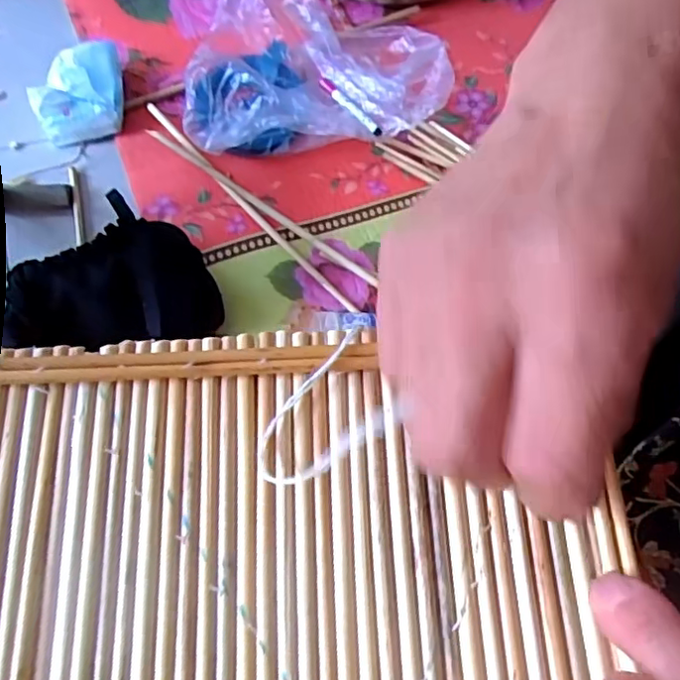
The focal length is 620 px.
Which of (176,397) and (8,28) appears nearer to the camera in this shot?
(176,397)

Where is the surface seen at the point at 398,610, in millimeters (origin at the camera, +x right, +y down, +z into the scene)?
(18, 82, 187)

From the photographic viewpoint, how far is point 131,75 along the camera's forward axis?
84.2 cm

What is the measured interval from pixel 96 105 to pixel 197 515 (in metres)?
0.73

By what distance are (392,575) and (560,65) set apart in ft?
0.53

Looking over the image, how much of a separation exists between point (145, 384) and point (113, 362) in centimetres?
1.2

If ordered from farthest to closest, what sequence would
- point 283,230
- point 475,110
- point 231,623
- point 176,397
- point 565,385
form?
point 475,110, point 283,230, point 176,397, point 231,623, point 565,385

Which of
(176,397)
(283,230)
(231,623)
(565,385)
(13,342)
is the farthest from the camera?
(283,230)

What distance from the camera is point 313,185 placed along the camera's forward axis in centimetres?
79.3

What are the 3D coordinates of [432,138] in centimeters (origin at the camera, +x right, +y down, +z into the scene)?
(12.1, -26.3, 80.4)

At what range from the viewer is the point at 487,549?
195mm

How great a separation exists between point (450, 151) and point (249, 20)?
30.3 centimetres

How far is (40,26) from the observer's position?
34.14 inches

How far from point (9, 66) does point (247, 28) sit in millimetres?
338

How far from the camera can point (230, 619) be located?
0.604ft

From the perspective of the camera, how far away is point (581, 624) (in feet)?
0.61

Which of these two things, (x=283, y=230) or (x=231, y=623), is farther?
(x=283, y=230)

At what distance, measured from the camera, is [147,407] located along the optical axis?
0.20 metres

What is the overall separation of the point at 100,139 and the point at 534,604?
0.79 metres

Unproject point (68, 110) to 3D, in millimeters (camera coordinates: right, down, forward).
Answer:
(-338, -286, 768)

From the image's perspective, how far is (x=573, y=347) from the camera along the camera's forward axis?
0.441 ft

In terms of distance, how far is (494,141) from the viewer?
6.81 inches

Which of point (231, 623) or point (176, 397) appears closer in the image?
point (231, 623)
